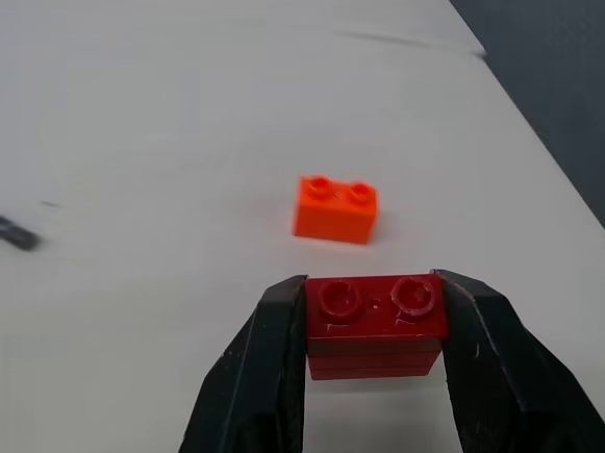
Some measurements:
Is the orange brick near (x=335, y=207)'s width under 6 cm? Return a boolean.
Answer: true
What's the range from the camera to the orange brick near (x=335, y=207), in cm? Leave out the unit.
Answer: 15.9
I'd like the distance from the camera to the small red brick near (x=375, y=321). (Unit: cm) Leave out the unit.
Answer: 8.7
